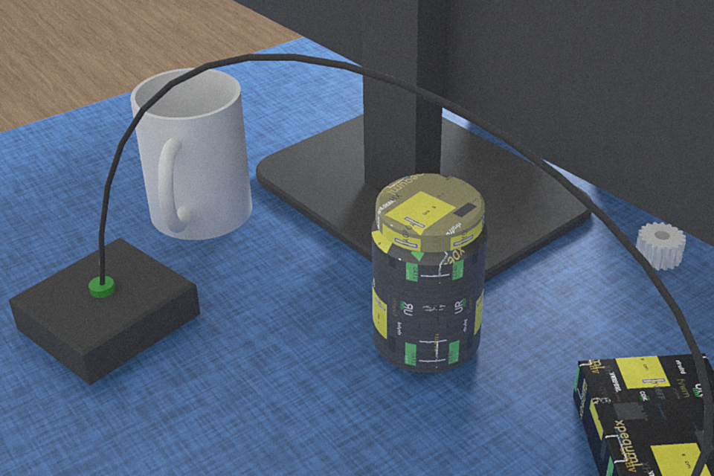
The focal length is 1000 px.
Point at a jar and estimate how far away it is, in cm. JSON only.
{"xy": [428, 272], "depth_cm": 55.0}
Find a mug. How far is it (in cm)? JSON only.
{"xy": [194, 155], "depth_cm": 67.7}
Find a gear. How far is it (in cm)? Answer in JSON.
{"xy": [661, 245], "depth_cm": 67.2}
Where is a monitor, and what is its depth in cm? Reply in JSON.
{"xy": [526, 80], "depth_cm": 61.9}
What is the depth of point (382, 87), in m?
0.69
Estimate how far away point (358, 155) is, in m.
0.79
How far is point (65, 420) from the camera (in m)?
0.58
